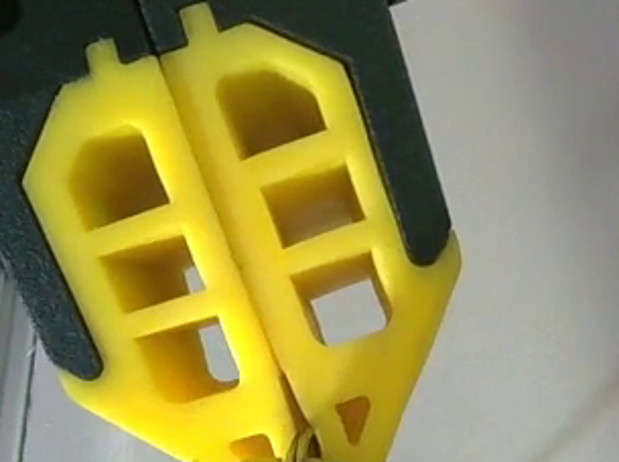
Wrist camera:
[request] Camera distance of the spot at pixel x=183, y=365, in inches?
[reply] 4.2 inches
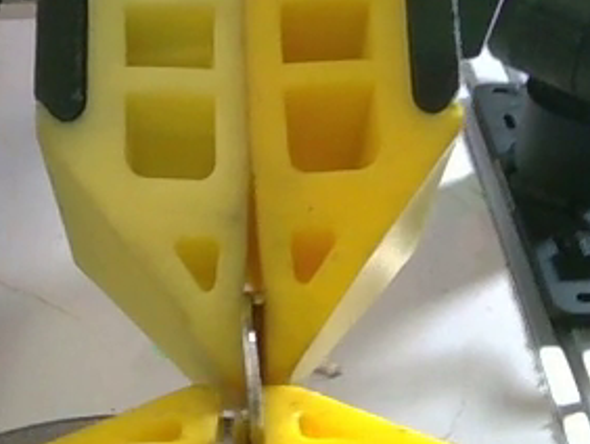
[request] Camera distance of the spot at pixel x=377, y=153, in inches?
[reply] 3.8 inches
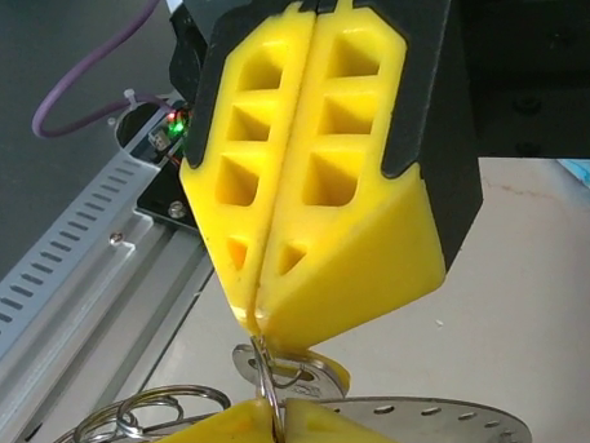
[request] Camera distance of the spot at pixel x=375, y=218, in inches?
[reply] 3.3 inches
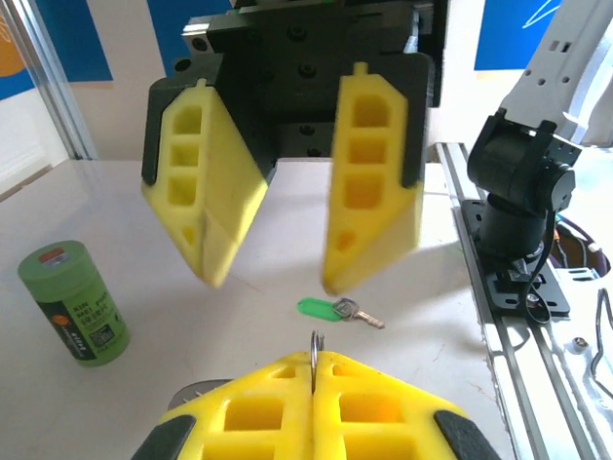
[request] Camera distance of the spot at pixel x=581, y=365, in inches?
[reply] 12.2 inches
